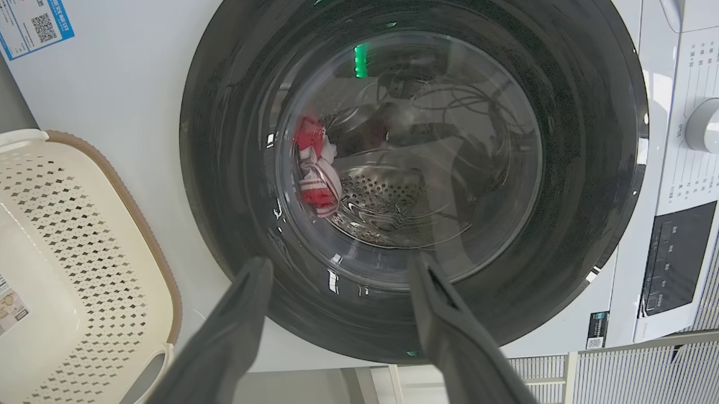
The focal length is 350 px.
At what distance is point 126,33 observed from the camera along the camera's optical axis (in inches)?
13.33

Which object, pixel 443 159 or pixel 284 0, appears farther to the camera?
pixel 443 159

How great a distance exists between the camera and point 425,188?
446 millimetres

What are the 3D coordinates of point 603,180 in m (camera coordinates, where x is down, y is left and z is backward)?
(-0.020, -0.226, -0.329)

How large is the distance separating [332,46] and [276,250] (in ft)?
0.746

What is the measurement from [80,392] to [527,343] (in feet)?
1.728

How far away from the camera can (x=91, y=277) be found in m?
0.421

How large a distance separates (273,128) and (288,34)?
9.7cm

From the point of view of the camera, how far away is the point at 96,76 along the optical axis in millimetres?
360

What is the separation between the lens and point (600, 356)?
1290mm

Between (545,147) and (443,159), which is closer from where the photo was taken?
(545,147)

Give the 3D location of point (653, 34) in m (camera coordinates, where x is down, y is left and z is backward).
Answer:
(-0.145, -0.253, -0.298)

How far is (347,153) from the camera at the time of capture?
0.463 meters

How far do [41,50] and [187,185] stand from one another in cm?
21.7

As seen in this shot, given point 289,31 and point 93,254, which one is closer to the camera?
point 289,31

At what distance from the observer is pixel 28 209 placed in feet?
1.228

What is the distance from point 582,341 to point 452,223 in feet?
0.773

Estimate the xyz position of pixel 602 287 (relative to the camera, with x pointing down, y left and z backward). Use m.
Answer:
(0.103, -0.290, -0.421)

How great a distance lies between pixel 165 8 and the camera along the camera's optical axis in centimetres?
32.6

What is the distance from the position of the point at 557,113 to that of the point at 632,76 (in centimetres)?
6.1

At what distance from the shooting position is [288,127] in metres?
0.385
